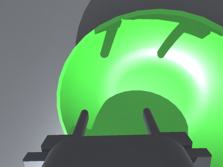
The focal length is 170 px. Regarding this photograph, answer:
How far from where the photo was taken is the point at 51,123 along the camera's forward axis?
20.4 centimetres

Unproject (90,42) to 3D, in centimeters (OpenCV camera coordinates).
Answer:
(-1.6, -3.1, 13.2)

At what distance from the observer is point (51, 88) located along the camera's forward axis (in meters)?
0.188

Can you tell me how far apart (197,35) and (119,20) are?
0.056m

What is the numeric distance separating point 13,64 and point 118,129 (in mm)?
133

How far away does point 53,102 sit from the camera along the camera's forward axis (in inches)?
7.61

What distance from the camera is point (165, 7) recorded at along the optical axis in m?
0.139

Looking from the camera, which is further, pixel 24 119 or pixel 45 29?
pixel 24 119

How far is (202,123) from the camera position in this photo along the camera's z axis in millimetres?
157

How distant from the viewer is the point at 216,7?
131mm

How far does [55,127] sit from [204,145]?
158 mm

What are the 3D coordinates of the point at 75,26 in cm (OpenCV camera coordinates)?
(-3.3, -5.3, 16.0)

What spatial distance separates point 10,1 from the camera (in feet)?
0.544

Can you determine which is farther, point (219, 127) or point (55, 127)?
point (55, 127)

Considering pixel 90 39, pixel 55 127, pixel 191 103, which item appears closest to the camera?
pixel 90 39

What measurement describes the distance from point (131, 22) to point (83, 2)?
56mm

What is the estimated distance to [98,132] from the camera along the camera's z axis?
0.177 meters

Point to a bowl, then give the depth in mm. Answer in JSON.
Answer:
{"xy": [159, 79], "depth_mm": 155}
